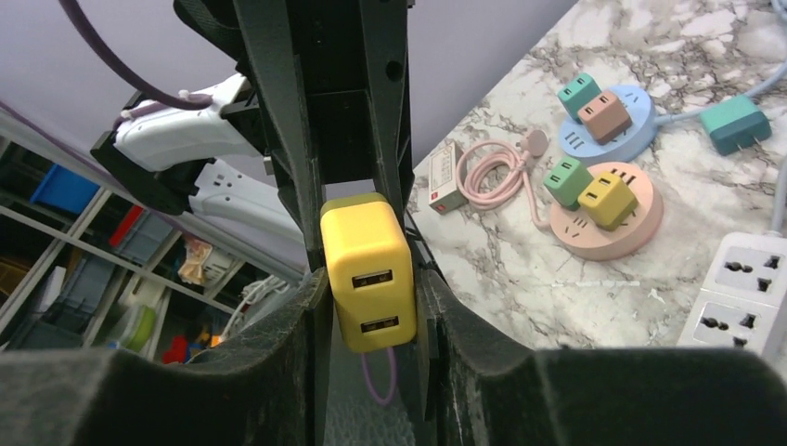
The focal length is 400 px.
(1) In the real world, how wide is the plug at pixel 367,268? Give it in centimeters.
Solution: About 2.5 centimeters.
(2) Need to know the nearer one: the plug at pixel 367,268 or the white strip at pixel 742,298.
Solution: The plug.
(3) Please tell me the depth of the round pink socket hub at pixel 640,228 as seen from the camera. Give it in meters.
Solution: About 0.387 meters.
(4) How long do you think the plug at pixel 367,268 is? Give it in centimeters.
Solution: About 5.3 centimeters.
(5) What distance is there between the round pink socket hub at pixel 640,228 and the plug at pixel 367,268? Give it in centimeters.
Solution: About 36.3 centimeters.
